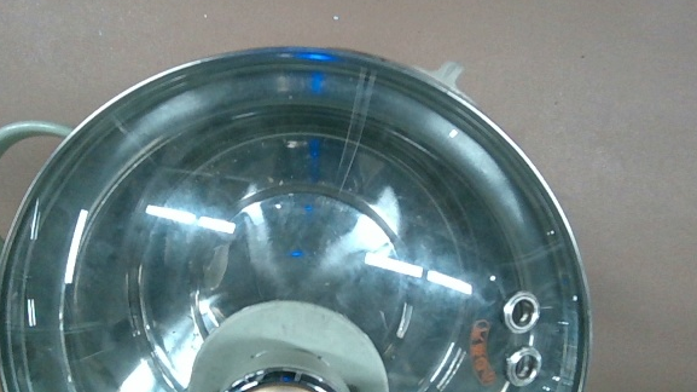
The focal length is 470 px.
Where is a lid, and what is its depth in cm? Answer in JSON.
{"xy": [326, 179], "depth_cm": 19.5}
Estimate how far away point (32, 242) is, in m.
0.18
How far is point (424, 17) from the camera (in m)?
0.28
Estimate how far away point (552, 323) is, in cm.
19.3
